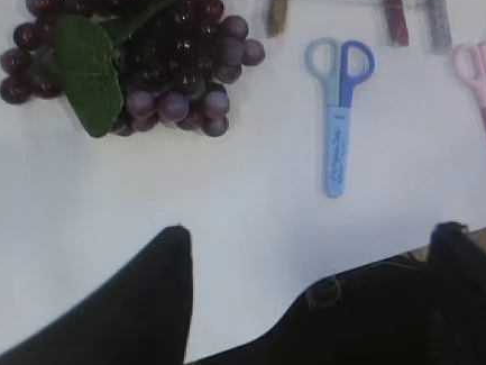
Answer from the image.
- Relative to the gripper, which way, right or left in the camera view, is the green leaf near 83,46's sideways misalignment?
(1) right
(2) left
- 2
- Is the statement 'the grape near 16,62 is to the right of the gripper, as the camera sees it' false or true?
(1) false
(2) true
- 1
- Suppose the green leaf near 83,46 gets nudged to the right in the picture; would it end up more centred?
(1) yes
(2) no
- 1
